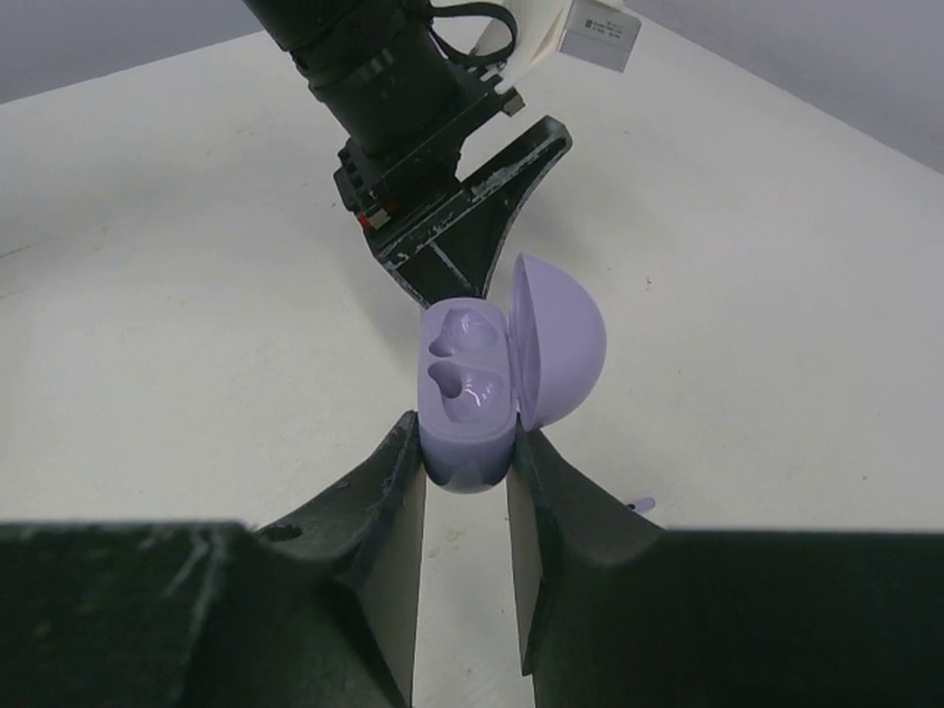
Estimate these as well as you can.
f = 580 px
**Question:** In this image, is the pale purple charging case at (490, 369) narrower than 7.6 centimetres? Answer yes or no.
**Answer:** yes

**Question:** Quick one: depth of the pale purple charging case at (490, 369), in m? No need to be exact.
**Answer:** 0.12 metres

